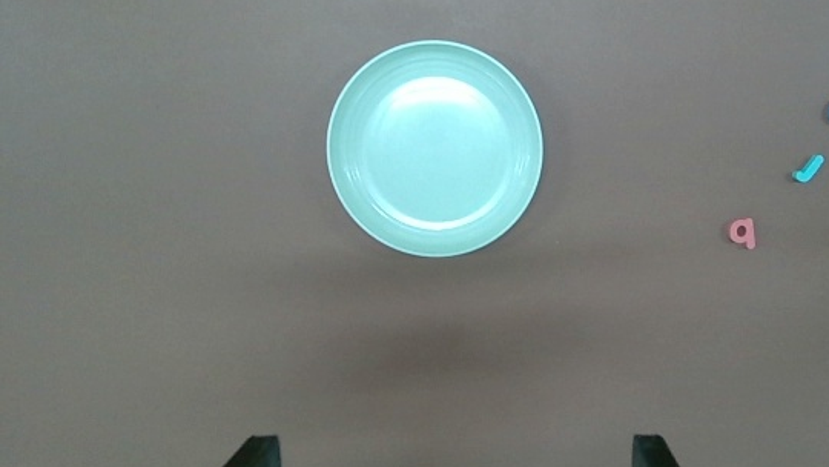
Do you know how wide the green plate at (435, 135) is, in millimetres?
197 millimetres
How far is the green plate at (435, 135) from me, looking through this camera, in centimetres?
56.5 centimetres
